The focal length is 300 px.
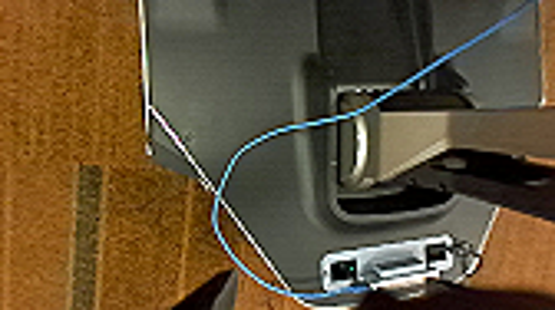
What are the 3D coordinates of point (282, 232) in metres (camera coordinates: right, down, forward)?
(0.007, 0.104, 0.401)

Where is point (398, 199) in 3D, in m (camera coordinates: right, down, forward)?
(0.182, 0.067, 0.452)

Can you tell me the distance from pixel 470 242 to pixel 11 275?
2.887ft

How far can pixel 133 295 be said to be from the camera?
0.682 meters

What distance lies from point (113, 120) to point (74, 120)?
0.242 feet

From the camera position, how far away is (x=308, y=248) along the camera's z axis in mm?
411

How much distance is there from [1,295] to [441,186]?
0.843m

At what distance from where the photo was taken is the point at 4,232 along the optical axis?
23.90 inches

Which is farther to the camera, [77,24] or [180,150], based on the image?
[77,24]

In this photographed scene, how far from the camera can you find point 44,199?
61.6cm

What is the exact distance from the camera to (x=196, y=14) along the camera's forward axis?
0.377 m

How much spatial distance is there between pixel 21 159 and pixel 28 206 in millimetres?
96

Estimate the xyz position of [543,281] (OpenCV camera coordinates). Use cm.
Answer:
(88.5, 42.3, 99.4)

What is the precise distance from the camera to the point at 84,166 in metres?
0.624

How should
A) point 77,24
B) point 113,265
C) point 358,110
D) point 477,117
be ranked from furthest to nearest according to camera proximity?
point 113,265 > point 77,24 > point 358,110 > point 477,117

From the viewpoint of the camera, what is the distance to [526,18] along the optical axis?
0.502 meters

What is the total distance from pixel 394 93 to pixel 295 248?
236mm

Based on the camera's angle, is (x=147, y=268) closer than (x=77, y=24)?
No

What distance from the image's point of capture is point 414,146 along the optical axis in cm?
28.2

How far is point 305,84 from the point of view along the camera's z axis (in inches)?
15.59

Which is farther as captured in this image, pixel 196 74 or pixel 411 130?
pixel 196 74

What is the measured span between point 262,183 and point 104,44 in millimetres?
472

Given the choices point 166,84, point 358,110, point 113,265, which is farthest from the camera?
point 113,265
